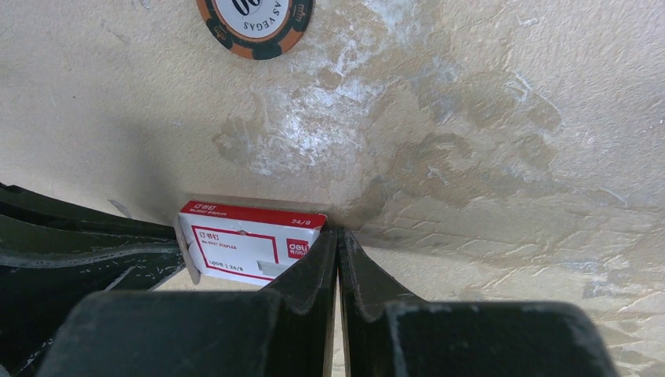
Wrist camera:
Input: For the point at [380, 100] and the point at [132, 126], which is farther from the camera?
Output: the point at [132, 126]
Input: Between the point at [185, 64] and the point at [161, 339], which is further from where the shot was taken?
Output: the point at [185, 64]
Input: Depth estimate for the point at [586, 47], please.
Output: 9.5 centimetres
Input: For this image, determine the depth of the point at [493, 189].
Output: 12.4 centimetres
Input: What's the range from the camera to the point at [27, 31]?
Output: 13.8 centimetres
